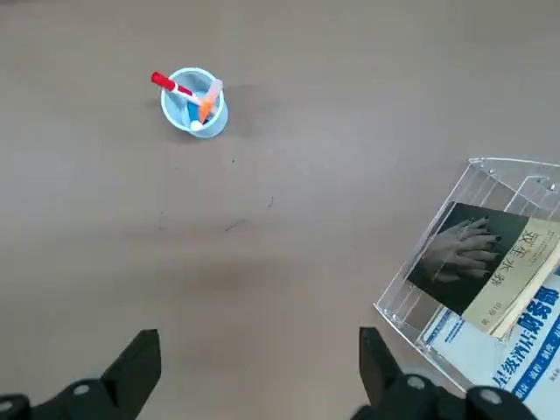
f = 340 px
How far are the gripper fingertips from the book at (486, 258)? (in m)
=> approx. 0.437 m
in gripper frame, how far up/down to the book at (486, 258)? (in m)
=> 0.049 m down
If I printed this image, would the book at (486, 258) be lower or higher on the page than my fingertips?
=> higher
